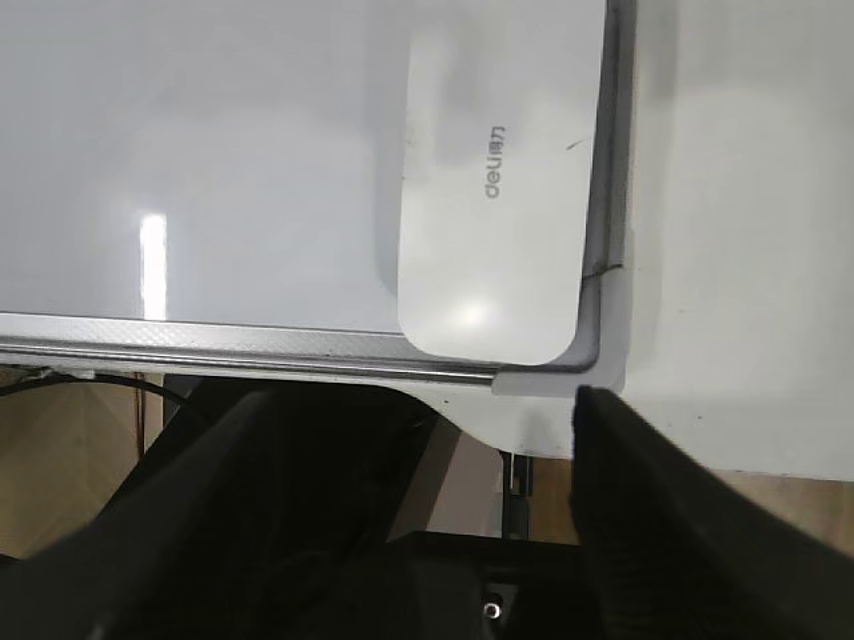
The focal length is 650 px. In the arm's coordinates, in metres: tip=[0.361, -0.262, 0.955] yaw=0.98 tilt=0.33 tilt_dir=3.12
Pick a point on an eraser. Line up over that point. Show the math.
Eraser: pixel (494, 200)
Spot straight below the gripper: (474, 325)
Gap right in the picture ≈ 0.007 m
Gap up in the picture ≈ 0.042 m
Picture right, in the arm's axes = (cos(yaw), sin(yaw)) = (cos(0.98), sin(0.98)) = (0.557, 0.830)
Picture up, in the arm's axes = (-sin(yaw), cos(yaw)) = (-0.830, 0.557)
Move = gap right * picture right + gap up * picture up = 0.007 * (0.557, 0.830) + 0.042 * (-0.830, 0.557) = (-0.031, 0.029) m
Goal = tip + move = (0.361, -0.262) + (-0.031, 0.029) = (0.330, -0.233) m
Distance to move = sqrt((-0.031)^2 + 0.029^2) = 0.042 m
Already lined up (within 0.02 m)? 0.042 >= 0.02, so no
